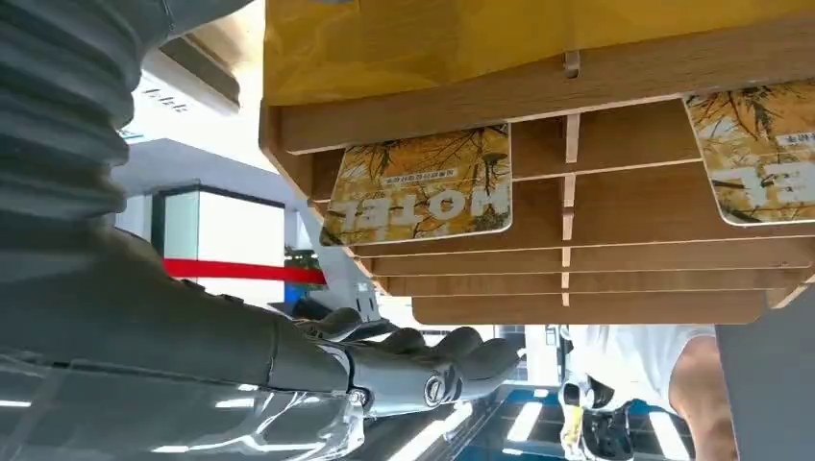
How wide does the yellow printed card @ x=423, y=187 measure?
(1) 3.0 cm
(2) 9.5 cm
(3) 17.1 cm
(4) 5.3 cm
(4) 5.3 cm
